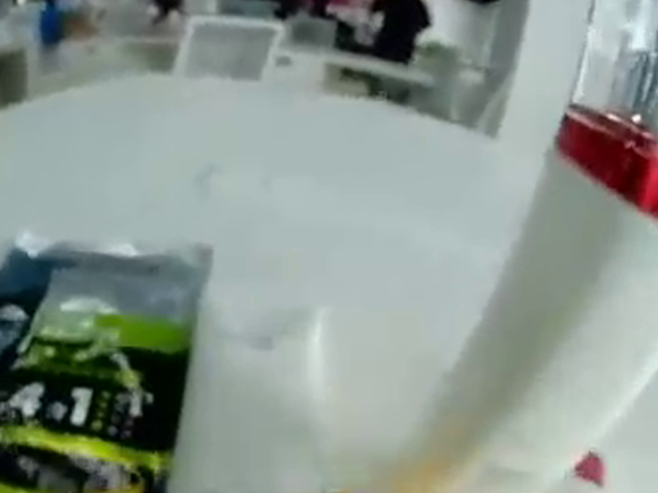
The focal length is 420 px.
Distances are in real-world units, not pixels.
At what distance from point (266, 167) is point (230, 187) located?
0.06m

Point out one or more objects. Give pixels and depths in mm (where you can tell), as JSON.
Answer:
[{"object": "white tube", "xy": [244, 422], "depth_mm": 113}, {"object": "tall white bottle", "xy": [615, 264]}]

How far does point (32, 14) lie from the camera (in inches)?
79.17

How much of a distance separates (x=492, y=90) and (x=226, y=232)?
1862 mm

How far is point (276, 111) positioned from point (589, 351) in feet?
1.92

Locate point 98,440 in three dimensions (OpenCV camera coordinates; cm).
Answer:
(-7.6, 6.5, 11.5)

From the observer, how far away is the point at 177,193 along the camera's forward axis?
0.975ft

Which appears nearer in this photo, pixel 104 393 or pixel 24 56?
pixel 104 393

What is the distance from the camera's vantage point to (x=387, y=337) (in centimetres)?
20.2

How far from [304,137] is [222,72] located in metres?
1.29

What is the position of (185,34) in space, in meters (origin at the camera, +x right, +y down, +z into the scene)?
(-0.479, -0.798, 1.341)

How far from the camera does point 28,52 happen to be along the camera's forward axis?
6.634 feet

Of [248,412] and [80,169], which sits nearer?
[248,412]

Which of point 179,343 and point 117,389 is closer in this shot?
point 117,389

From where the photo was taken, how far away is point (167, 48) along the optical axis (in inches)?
88.45

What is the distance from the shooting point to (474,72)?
182.8cm

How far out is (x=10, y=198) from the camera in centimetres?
25.3

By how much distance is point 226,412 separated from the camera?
0.379 feet
